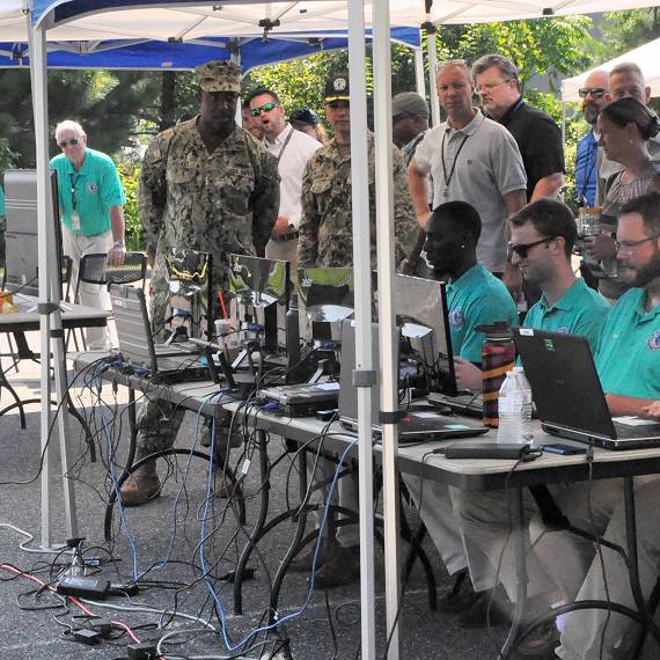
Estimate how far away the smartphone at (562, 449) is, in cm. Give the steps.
Edges: (538, 447), (586, 451)
True span parallel to the image plane ≈ 13.2 cm
Apparent span = √((586 - 538)² + (451 - 447)²) = 48 px
Focal length ≈ 1380 px
Distance = focal length · true span / apparent span = 1380 · 13.2 / 48 = 379.5 cm
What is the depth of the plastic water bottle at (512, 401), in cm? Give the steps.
Edges: (517, 367), (515, 444)
True span parallel to the image plane ≈ 22.0 cm
Apparent span = √((517 - 515)² + (444 - 367)²) = 77 px
Distance = focal length · true span / apparent span = 1380 · 22.0 / 77 = 394.3 cm
